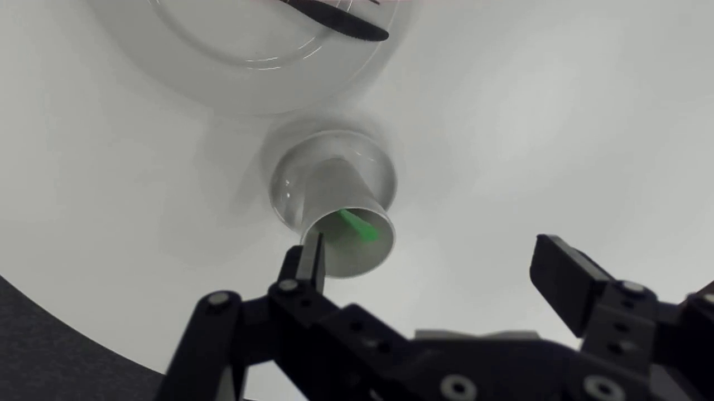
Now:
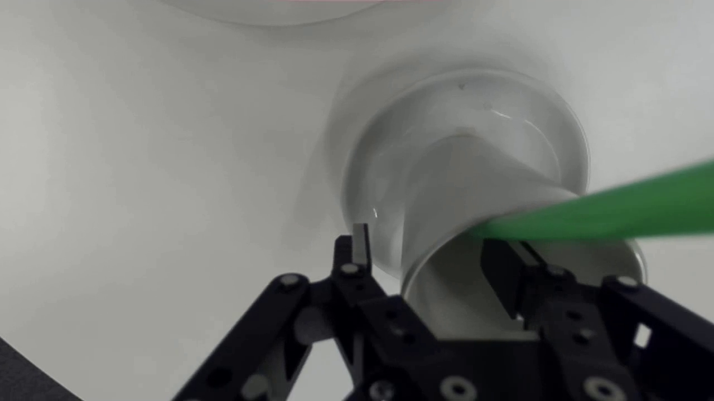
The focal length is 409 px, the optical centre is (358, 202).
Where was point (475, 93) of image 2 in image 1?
[344, 141]
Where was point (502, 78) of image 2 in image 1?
[358, 136]
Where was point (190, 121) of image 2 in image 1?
[174, 139]
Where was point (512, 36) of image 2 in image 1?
[365, 114]
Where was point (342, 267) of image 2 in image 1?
on the gripper
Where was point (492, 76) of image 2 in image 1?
[354, 134]
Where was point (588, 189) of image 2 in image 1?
[402, 193]
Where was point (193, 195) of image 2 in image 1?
[170, 182]
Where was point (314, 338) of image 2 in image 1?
on the gripper
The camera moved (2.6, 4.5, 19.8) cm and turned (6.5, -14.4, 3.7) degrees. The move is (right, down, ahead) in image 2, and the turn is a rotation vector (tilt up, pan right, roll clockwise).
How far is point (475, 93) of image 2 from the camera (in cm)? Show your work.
Same point in image 1: (344, 141)
Lens distortion: small
Without the rotation = (344, 141) rotated by (-6.5, 14.4, -3.7) degrees = (445, 185)
Parallax in y = 185 - 93 = 92 px
Pixels from centre = 185 - 202 = -17 px
Depth = (focal length * move down - pixels from centre * move ahead) / parallax = (409 * 4.5 - (-17) * 19.8) / 92 = (1840.5 - (-336.6)) / 92 = 2177.1 / 92 = 23.7 cm
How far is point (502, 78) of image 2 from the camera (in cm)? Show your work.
Same point in image 1: (358, 136)
Lens distortion: small
Without the rotation = (358, 136) rotated by (-6.5, 14.4, -3.7) degrees = (460, 179)
Parallax in y = 179 - 78 = 101 px
Pixels from centre = 179 - 202 = -23 px
Depth = (focal length * move down - pixels from centre * move ahead) / parallax = (409 * 4.5 - (-23) * 19.8) / 101 = (1840.5 - (-455.4)) / 101 = 2295.9 / 101 = 22.7 cm
